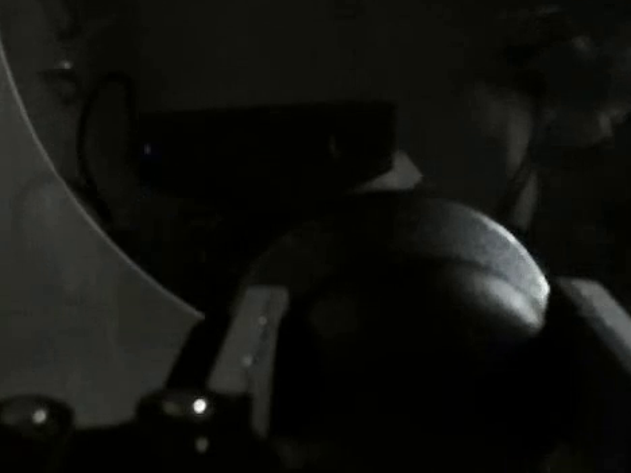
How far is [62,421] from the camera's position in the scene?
0.387 ft

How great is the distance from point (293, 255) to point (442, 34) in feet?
0.22

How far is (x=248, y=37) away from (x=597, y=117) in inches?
2.94

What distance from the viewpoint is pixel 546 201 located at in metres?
0.21

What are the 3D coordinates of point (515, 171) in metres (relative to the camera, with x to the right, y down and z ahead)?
(0.042, -0.014, 0.213)

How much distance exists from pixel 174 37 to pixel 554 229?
0.09 meters

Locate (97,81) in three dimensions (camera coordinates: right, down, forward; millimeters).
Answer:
(-46, -33, 205)

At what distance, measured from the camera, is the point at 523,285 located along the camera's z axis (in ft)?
0.53

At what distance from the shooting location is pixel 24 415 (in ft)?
0.39

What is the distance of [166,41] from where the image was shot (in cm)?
20.3

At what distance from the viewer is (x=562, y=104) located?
211mm

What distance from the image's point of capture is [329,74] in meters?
0.21

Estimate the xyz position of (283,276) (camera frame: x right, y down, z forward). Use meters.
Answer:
(-0.006, 0.007, 0.166)

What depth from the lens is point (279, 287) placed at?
0.16 m

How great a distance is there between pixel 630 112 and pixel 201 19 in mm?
91

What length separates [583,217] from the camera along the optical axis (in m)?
0.21
